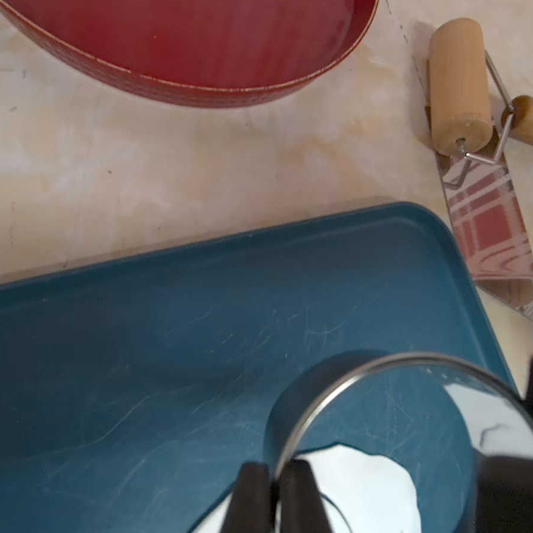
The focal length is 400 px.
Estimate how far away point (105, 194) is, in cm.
22.0
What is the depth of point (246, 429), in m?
0.202
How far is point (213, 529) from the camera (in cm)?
18.3
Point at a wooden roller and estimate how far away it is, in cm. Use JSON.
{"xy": [461, 122], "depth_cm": 28.1}
